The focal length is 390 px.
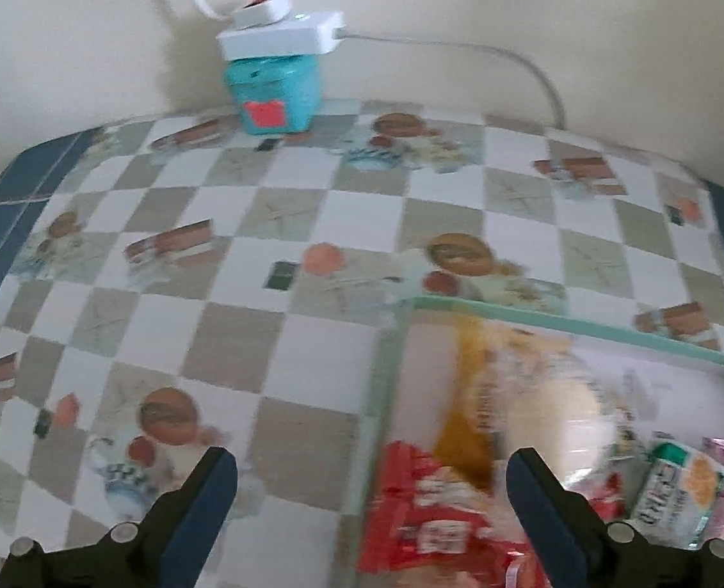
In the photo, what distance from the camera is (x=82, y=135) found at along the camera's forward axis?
46.2 centimetres

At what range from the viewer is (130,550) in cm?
5.8

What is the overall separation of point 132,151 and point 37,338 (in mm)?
254

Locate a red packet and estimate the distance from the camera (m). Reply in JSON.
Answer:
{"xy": [422, 523], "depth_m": 0.134}

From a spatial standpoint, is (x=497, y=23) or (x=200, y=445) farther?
(x=497, y=23)

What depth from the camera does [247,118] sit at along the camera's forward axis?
369mm

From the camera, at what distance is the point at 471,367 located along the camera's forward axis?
0.660ft

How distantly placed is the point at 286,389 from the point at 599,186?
0.34 metres

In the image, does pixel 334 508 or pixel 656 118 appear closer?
pixel 334 508

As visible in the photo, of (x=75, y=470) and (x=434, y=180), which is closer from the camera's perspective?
(x=75, y=470)

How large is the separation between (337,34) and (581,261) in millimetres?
286

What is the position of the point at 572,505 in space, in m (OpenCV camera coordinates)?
(0.050, 0.048, 0.073)

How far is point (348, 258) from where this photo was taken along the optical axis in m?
0.29

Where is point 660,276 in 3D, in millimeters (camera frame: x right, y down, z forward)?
(259, -25, 272)

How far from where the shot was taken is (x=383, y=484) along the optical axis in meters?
0.16

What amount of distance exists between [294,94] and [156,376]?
0.28 m

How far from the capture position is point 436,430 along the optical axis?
22.0 cm

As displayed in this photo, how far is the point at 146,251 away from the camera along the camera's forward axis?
0.32 meters
